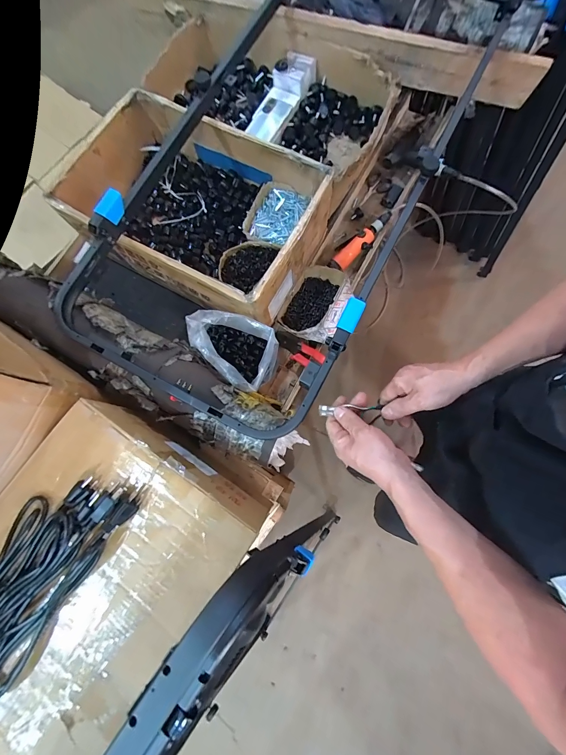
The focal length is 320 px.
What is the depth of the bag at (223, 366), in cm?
66.8
